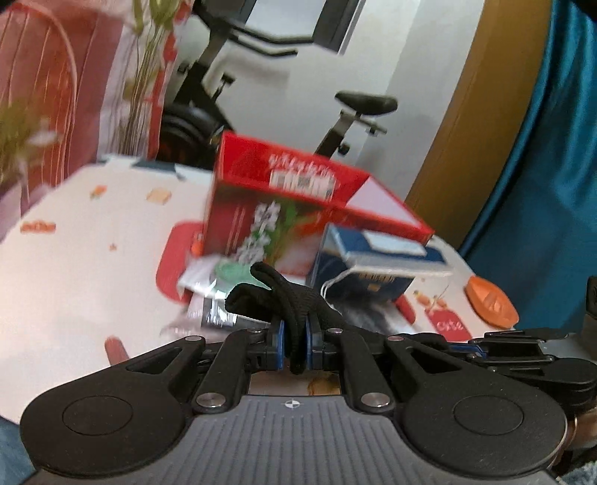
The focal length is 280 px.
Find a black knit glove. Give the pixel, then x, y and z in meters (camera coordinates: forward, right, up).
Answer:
(284,299), at (0.126, -0.005, -0.021)

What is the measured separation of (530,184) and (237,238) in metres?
0.714

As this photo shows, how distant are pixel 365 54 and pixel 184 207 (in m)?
1.203

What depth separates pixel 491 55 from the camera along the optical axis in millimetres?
562

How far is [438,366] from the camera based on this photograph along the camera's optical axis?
7.8 cm

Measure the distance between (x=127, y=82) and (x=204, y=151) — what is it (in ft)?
1.629

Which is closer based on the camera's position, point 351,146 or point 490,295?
point 490,295

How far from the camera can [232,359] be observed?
82 mm

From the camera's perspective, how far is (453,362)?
0.074 metres

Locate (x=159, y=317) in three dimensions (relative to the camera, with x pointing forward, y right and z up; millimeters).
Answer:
(262, -140, -68)

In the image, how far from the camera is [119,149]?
1.946 ft

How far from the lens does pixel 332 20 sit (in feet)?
3.494

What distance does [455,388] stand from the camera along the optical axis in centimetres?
5.8

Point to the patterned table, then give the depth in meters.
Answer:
[93,269], 0.271 meters

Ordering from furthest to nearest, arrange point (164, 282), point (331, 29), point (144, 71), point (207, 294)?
1. point (331, 29)
2. point (144, 71)
3. point (164, 282)
4. point (207, 294)

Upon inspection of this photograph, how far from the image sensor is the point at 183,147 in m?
0.949

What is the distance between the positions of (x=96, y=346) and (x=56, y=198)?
1.021 ft

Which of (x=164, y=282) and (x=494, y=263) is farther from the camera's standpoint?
(x=494, y=263)

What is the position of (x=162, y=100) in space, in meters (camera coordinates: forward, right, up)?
(0.743, -0.433, 0.498)
